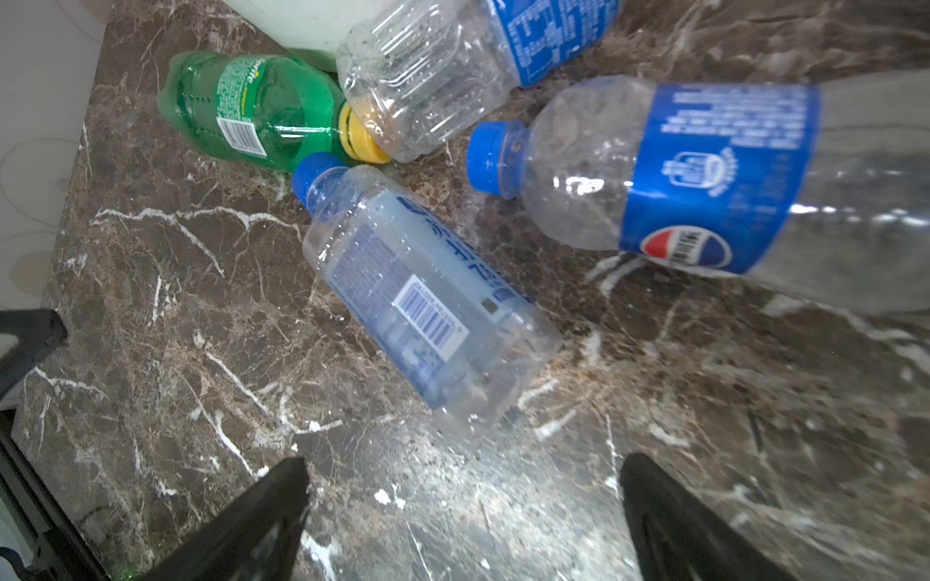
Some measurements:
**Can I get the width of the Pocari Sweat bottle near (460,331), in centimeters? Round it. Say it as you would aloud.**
Five centimetres

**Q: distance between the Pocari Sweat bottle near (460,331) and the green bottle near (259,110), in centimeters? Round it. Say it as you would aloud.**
Sixteen centimetres

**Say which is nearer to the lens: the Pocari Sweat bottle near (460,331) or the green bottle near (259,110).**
The Pocari Sweat bottle

